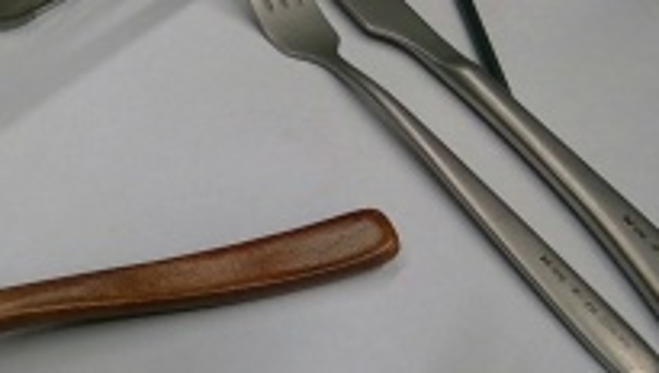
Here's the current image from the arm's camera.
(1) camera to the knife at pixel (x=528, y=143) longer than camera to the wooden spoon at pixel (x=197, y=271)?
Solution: yes
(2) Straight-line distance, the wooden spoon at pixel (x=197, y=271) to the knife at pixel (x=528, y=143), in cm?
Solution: 10.9 centimeters
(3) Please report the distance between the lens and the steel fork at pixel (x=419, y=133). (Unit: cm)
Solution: 20.7 centimeters
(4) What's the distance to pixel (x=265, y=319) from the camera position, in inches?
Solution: 6.3 inches
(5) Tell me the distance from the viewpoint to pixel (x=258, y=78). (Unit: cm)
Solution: 22.0 centimeters
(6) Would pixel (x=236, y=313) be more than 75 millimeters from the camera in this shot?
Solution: yes
